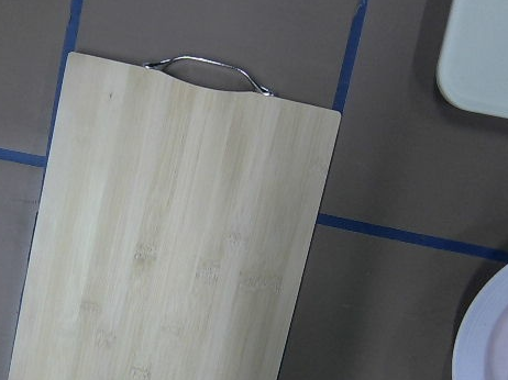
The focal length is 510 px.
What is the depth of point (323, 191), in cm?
45.3
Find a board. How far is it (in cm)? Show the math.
Pixel: (183, 191)
Edge pixels: (36, 230), (298, 289)
Size in the image = sqrt((298 - 36)**2 + (289 - 230)**2) = 269 px
True size ~ 24.1 cm
Distance = focal length * true size / size in the image = 510 * 24.1 / 269 = 45.7 cm
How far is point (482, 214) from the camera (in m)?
0.457
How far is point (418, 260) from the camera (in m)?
0.463
